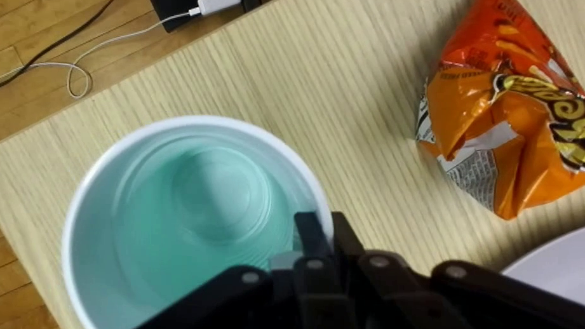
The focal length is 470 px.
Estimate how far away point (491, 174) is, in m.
0.220
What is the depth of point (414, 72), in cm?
25.9
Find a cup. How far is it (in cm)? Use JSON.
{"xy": [130, 224], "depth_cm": 19.3}
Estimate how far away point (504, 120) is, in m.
0.211
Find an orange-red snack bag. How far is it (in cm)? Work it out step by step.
Location: (519, 115)
Edge pixels: (446, 44), (569, 194)
Size in the image = √((569 − 446)² + (194 − 44)²) = 194 px
Physical size ≈ 9.0 cm
Distance = focal length × physical size / size in the image = 470 × 9.0 / 194 = 21.8 cm
